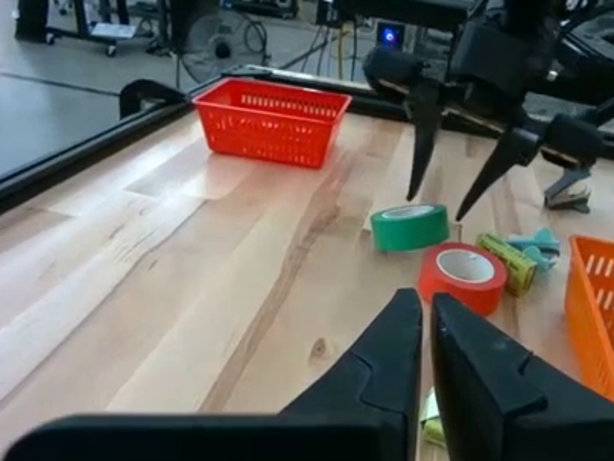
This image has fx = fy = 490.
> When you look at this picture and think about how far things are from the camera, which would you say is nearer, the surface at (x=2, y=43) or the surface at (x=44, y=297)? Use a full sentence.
In this photo, of the surface at (x=2, y=43) and the surface at (x=44, y=297), the one closer to the camera is the surface at (x=44, y=297).
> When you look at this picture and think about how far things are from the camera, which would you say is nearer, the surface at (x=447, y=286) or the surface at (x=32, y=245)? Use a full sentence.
In this photo, of the surface at (x=447, y=286) and the surface at (x=32, y=245), the one closer to the camera is the surface at (x=447, y=286).
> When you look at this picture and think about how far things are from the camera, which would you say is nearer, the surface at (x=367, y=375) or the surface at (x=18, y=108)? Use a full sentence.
In this photo, of the surface at (x=367, y=375) and the surface at (x=18, y=108), the one closer to the camera is the surface at (x=367, y=375).
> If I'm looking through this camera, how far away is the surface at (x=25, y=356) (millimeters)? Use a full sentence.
In this image, the depth of the surface at (x=25, y=356) is roughly 284 mm.
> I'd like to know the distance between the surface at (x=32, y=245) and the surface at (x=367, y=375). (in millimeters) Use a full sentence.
Between the surface at (x=32, y=245) and the surface at (x=367, y=375), the distance is 361 mm.
